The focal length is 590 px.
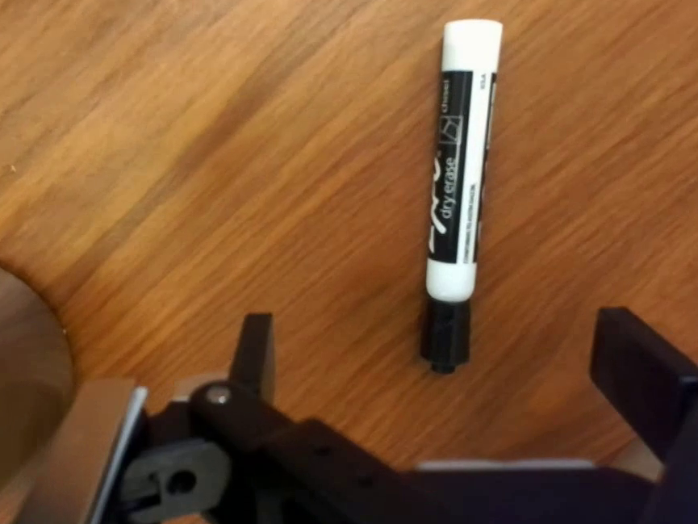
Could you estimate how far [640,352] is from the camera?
0.461 feet

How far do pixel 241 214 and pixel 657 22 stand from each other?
0.525 feet

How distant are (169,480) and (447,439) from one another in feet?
0.496

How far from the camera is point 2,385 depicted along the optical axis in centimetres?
18.0

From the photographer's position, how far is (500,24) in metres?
0.206

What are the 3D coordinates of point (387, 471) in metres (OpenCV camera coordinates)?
(0.006, 0.031, 0.087)

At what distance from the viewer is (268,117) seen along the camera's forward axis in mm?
213

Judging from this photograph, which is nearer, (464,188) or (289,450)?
(289,450)

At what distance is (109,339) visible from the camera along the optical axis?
232 mm

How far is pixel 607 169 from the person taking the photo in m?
0.218

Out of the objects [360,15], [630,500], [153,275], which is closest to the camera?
[630,500]

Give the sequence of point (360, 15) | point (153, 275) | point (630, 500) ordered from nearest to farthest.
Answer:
point (630, 500) < point (360, 15) < point (153, 275)

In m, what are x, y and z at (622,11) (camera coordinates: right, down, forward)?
(0.093, -0.086, 0.206)

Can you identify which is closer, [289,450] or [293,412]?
[289,450]

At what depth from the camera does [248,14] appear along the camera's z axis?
0.674 ft

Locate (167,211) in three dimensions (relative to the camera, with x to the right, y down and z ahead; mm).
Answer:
(-68, -19, 221)

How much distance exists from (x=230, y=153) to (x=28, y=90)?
0.076 meters

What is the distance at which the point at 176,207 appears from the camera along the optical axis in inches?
8.68

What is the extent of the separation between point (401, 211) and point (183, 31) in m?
0.100

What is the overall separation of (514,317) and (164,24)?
0.549ft

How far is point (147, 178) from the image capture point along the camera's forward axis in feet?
0.716

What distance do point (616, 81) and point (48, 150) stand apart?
20.6cm

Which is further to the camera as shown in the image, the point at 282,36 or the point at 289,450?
the point at 282,36
